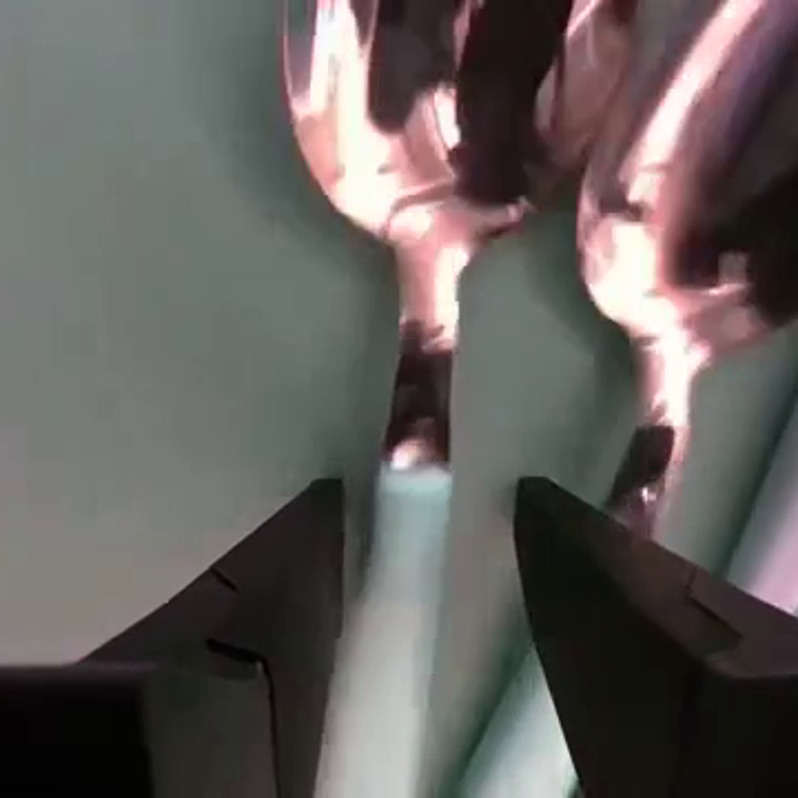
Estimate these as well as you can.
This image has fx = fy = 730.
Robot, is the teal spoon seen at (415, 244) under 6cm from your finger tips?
Yes.
